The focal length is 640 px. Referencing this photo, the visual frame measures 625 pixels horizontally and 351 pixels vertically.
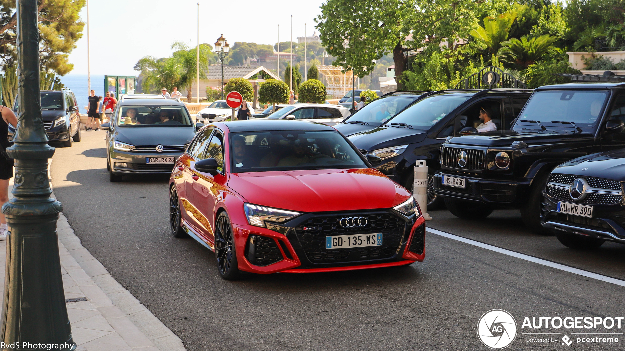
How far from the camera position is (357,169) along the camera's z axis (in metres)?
6.78

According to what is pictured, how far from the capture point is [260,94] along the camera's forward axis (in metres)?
55.0

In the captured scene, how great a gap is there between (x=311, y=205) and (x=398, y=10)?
1029 inches

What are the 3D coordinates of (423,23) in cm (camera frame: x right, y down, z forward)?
(505, -693, 2914)

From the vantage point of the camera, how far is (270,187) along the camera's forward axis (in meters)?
5.93

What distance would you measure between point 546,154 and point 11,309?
22.3 ft

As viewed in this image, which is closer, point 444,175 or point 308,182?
point 308,182

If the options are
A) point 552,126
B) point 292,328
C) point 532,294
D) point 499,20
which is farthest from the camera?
point 499,20

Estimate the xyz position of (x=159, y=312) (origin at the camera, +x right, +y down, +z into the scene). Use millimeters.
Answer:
(-1257, 1129, 5262)

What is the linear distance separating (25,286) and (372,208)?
9.91ft

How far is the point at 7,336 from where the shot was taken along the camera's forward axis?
145 inches

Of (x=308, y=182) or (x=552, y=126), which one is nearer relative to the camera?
(x=308, y=182)

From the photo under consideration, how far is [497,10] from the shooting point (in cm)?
3070

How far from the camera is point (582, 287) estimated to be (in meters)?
5.95

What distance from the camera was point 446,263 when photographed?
6.82 m

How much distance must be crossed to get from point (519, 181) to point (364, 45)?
2390 centimetres

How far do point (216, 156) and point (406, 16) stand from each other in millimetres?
23971

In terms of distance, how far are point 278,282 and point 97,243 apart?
2980mm

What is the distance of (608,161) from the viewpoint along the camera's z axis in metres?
6.94

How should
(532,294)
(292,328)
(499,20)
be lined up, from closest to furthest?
(292,328), (532,294), (499,20)

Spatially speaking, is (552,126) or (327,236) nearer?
(327,236)

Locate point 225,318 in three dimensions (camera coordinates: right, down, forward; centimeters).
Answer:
(-69, 114, 510)

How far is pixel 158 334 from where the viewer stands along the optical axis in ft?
15.4
